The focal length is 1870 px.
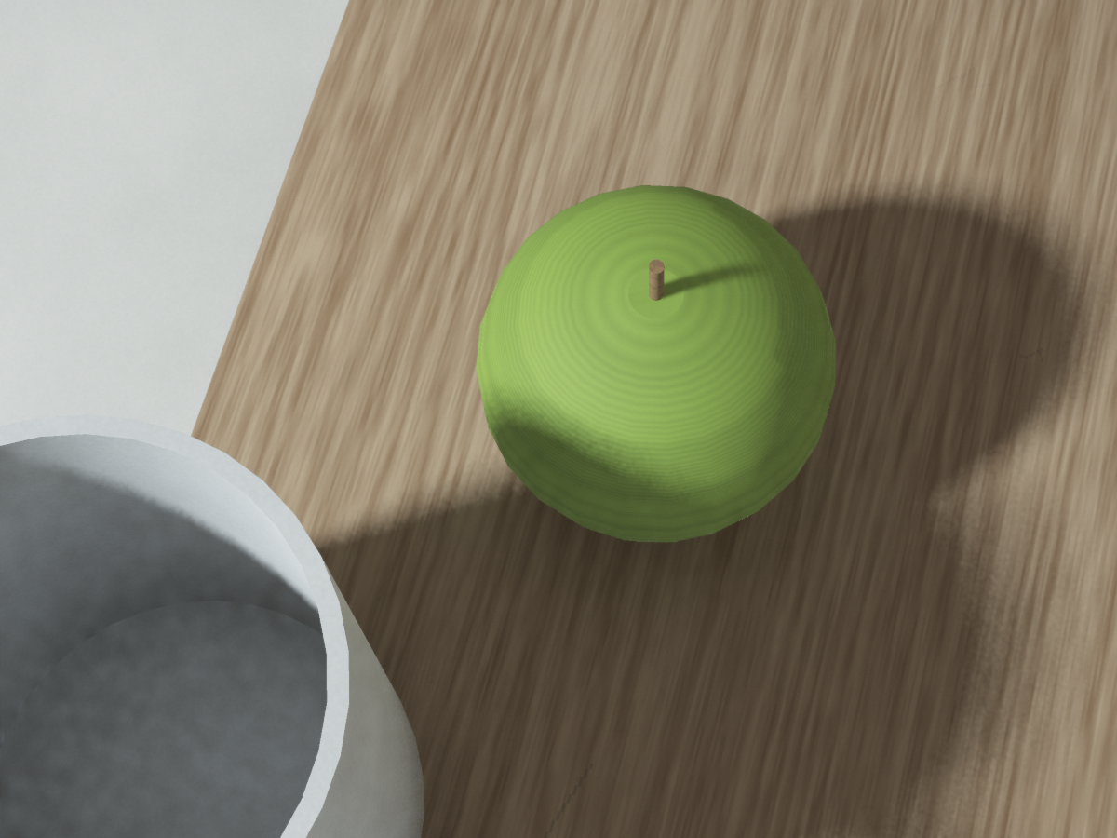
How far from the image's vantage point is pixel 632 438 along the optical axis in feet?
1.00

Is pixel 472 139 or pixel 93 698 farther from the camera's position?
pixel 472 139

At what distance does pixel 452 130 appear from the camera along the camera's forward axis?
0.39m

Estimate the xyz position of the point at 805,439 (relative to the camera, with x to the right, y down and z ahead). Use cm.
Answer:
(4.2, 0.4, 32.0)

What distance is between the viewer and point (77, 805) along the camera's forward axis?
13.20 inches

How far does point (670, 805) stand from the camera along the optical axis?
0.34 metres

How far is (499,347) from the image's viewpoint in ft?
1.04

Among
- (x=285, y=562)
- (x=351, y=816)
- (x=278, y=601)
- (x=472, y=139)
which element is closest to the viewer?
(x=351, y=816)

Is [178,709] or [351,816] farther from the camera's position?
[178,709]

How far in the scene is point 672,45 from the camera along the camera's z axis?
1.287 ft

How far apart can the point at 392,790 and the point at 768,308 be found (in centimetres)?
9.9

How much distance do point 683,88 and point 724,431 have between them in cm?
10.8

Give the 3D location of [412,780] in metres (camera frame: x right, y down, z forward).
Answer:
(-0.025, 0.062, 0.321)

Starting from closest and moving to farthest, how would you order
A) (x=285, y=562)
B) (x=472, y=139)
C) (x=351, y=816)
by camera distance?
(x=351, y=816)
(x=285, y=562)
(x=472, y=139)

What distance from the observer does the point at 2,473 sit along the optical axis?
0.28 meters

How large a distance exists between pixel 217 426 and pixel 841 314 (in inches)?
4.90

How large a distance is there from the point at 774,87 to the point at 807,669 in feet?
0.40

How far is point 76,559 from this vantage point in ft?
1.03

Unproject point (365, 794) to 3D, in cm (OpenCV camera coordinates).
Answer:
(-2.8, 5.5, 27.2)

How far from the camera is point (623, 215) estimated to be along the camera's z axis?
31.7 cm

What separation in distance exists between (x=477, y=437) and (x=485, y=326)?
0.135 feet
